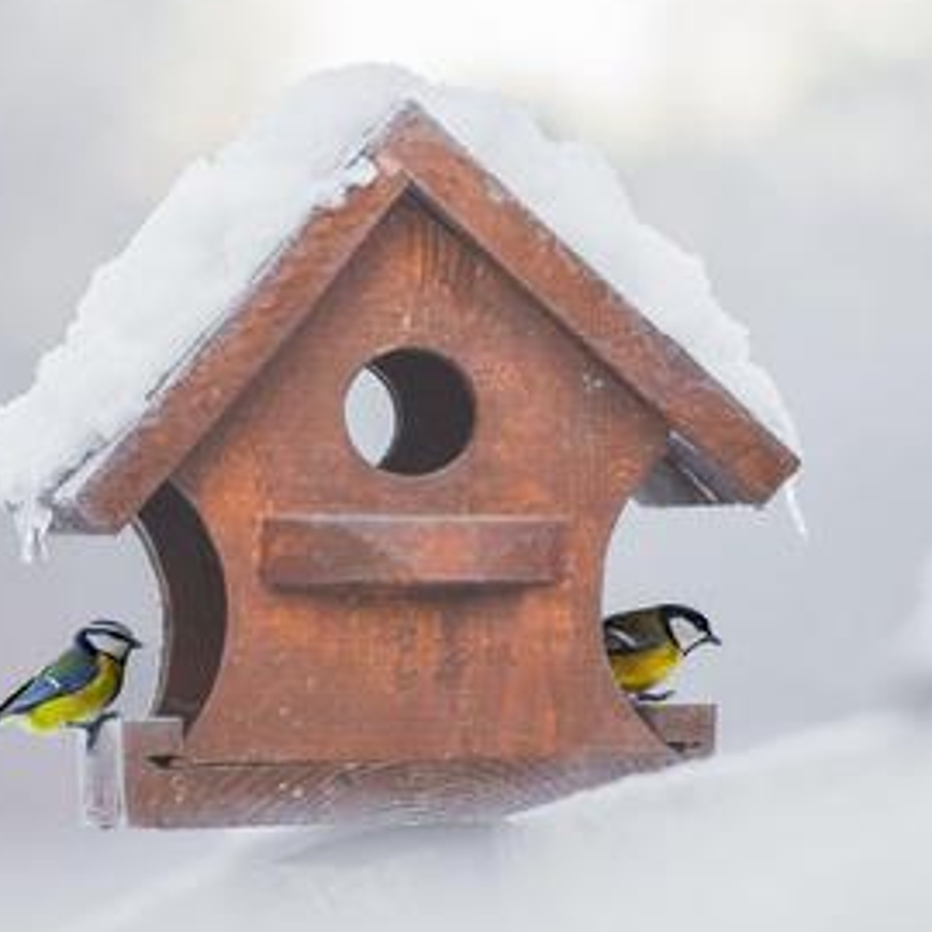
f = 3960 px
**Question:** What's the birdhouse wall at (405,550)'s width? Answer in a sentence.
**Answer:** The width across the birdhouse wall at (405,550) works out to 23 cm.

**Question:** Judging by the image, how wide do you think the wooden birdhouse is? Answer in a sentence.
**Answer:** Measured across, the wooden birdhouse comes to 33 cm.

**Question:** How long would the wooden plank at (353,788) be if I held it up to a ruler? Answer in a sentence.
**Answer:** The longest side of the wooden plank at (353,788) is approximately 27 cm.

**Question:** distance the birdhouse roof at (308,233) and the wooden birdhouse at (409,529)
Answer in a sentence.
**Answer:** distance from the birdhouse roof at (308,233) to the wooden birdhouse at (409,529) is roughly 14 cm

